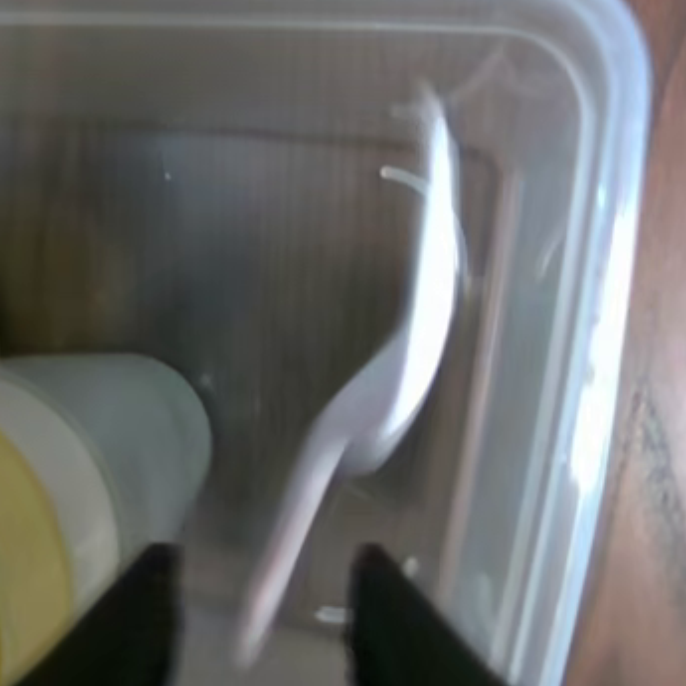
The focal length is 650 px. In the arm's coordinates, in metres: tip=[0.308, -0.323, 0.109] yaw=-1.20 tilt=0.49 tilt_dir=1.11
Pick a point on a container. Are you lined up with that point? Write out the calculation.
Container: pixel (144, 138)
Where the gripper would land: (372, 422)
Error right in the image: about -0.079 m
Error up in the image: about 0.091 m
Image right, in the arm's axes = (cos(yaw), sin(yaw)) = (cos(-1.20), sin(-1.20)) = (0.362, -0.932)
Image up, in the arm's axes = (-sin(yaw), cos(yaw)) = (0.932, 0.362)
Move = error right * image right + error up * image up = -0.079 * (0.362, -0.932) + 0.091 * (0.932, 0.362) = (0.056, 0.107) m
Goal = tip + move = (0.308, -0.323) + (0.056, 0.107) = (0.364, -0.216) m
Length of the move = sqrt(0.056^2 + 0.107^2) = 0.121 m
Lined up (within 0.02 m)? 0.121 >= 0.02, so no
